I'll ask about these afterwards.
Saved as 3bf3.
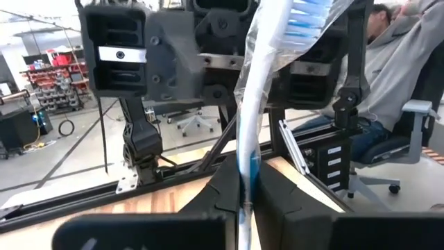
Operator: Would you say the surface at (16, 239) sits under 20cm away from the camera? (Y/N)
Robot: N
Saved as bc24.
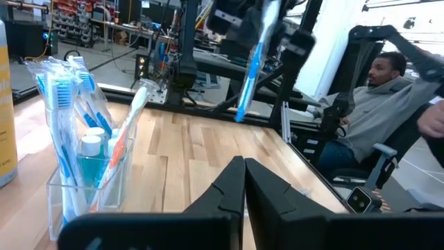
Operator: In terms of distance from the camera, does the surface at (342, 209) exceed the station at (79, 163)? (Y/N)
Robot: Y
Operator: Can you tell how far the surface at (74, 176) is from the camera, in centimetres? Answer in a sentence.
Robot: That's 26.0cm.
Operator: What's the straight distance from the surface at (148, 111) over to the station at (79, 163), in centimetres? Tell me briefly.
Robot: Estimated: 43.0cm.
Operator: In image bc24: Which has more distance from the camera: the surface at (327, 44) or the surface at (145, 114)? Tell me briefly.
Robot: The surface at (327, 44), I'd say.
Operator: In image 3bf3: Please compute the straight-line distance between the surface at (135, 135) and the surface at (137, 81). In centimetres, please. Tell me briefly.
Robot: Approximately 35.8cm.
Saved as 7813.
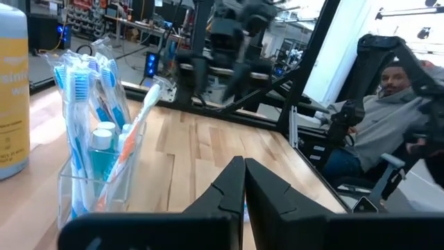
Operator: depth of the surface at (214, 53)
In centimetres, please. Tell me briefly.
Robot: Maybe 41.2cm.
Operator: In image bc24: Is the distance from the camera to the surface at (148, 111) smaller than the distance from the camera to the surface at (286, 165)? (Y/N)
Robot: N
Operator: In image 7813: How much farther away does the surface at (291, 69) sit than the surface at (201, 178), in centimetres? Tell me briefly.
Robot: Roughly 32.1cm farther from the camera.
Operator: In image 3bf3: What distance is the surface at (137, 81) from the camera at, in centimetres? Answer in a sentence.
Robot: That's 17.4cm.
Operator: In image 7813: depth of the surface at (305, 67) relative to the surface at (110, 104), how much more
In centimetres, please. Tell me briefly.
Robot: Close to 43.3cm.
